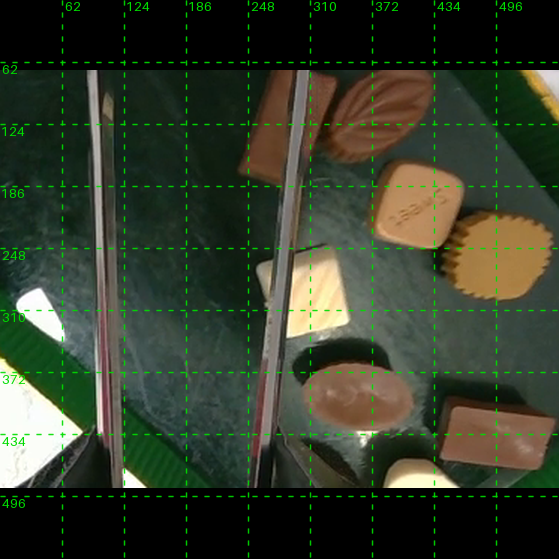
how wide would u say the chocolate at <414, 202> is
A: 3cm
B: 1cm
A
